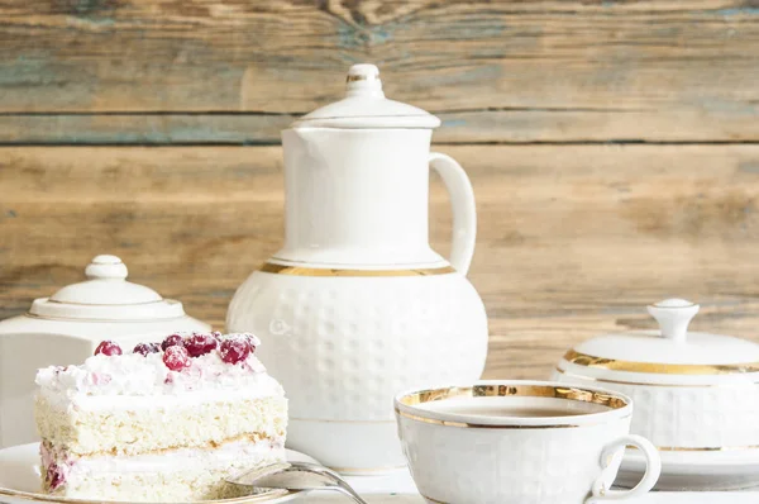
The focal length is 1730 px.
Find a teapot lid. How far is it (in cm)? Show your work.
Position in the image: (106, 296)
Edge pixels: (36, 299), (181, 304)
Size in pixels = sqrt((181 - 36)^2 + (304 - 299)^2) = 145 px
Real size: about 7.3 cm
Depth = focal length * real size / size in pixels = 1730 * 7.3 / 145 = 87.1 cm
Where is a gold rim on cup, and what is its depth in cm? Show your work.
Position in the image: (506, 393)
Edge pixels: (395, 408), (630, 400)
Size in pixels = sqrt((630 - 395)^2 + (408 - 400)^2) = 235 px
Real size: about 9.8 cm
Depth = focal length * real size / size in pixels = 1730 * 9.8 / 235 = 72.1 cm
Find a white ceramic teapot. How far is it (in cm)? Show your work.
Position in the image: (363, 277)
Edge pixels: (352, 471), (375, 69)
Size in pixels = sqrt((375 - 352)^2 + (471 - 69)^2) = 403 px
Real size: about 18.9 cm
Depth = focal length * real size / size in pixels = 1730 * 18.9 / 403 = 81.1 cm
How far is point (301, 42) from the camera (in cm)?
104.4
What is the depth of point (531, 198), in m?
1.068
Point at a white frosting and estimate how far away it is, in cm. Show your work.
Position in the image: (156, 378)
Edge pixels: (37, 380), (275, 380)
Size in pixels = 275 - 37 = 238 px
Real size: about 10.1 cm
Depth = focal length * real size / size in pixels = 1730 * 10.1 / 238 = 73.4 cm
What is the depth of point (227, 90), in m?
1.044
